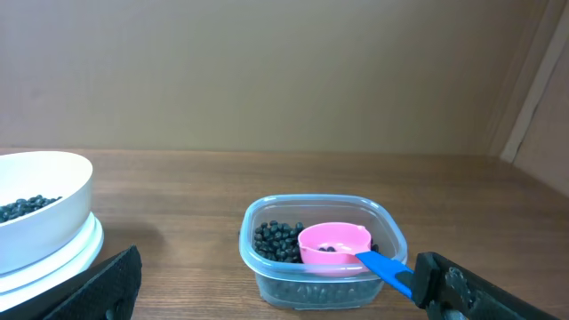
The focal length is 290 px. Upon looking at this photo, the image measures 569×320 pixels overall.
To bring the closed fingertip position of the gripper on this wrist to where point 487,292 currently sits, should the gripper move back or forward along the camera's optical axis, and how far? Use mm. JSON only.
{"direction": "back", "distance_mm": 28}

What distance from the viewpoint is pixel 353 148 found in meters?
0.65

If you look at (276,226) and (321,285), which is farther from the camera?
(276,226)

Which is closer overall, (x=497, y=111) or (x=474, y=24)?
(x=474, y=24)

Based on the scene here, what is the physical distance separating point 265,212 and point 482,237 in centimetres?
31.2

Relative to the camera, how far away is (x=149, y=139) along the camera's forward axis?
0.62 meters

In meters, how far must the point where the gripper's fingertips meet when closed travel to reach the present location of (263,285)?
0.20

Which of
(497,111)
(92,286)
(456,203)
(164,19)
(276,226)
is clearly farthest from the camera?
(497,111)

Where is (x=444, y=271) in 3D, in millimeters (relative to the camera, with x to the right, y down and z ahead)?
(47, 32, 82)

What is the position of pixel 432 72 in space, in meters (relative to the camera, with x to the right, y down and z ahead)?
(0.306, -0.176, 0.580)

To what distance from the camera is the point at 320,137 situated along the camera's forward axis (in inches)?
24.86

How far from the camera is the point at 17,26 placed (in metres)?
0.51

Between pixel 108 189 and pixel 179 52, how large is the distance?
0.28 metres

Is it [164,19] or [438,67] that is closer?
[164,19]

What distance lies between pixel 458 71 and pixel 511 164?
244 millimetres

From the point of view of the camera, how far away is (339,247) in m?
0.32

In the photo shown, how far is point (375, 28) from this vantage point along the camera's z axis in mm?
539

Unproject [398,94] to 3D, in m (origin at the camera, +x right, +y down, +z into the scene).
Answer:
(0.243, -0.134, 0.597)

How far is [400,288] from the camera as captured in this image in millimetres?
206

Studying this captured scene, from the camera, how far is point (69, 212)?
0.28 metres

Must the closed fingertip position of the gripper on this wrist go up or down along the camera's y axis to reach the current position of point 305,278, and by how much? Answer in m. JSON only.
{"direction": "down", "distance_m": 0.066}

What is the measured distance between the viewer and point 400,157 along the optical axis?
63.6 cm

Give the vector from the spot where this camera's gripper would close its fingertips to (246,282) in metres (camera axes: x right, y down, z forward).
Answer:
(-0.038, 0.101, 0.223)

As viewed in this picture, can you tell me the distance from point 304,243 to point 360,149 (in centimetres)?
39.5

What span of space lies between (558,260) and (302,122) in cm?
44.9

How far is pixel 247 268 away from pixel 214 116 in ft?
1.17

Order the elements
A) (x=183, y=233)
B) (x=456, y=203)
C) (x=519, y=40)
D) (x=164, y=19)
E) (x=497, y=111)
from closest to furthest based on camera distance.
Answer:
(x=183, y=233) < (x=456, y=203) < (x=164, y=19) < (x=519, y=40) < (x=497, y=111)
